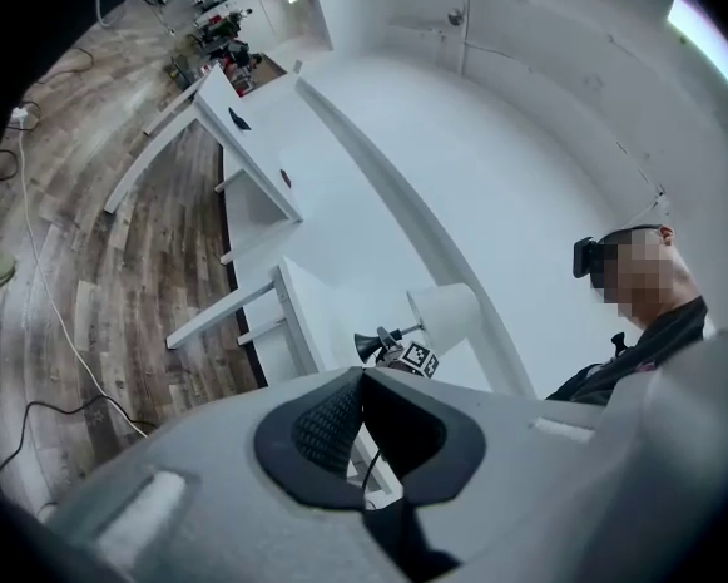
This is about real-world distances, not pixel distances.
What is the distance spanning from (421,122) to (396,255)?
1.151 m

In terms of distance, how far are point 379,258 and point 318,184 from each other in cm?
78.2

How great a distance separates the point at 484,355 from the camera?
91.8 cm

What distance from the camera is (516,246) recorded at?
34.95 inches

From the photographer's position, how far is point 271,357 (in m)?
1.093

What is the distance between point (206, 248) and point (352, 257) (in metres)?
1.087

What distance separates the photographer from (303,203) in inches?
50.74

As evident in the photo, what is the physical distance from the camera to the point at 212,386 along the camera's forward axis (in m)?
0.759

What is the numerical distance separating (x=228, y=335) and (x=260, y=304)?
0.945ft

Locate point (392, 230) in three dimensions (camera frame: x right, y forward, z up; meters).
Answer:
(0.184, 1.152, 0.387)

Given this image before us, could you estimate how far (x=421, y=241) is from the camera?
1.112 m

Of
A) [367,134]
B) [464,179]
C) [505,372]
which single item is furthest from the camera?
[367,134]

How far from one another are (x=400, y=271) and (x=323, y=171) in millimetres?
1028

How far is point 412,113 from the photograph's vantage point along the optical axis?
1.179m

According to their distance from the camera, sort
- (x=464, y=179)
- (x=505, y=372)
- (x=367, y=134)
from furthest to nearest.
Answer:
(x=367, y=134)
(x=464, y=179)
(x=505, y=372)

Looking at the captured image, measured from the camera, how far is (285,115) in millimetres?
1600

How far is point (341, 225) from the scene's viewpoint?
3.973 feet

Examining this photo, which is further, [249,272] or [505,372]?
[249,272]

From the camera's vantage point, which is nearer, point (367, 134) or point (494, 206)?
point (494, 206)

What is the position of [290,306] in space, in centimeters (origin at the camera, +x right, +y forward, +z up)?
(-22.1, 54.6, -4.7)

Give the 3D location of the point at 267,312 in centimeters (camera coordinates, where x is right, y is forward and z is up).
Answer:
(-63.0, 116.1, -14.7)

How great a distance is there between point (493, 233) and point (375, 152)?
0.997 m
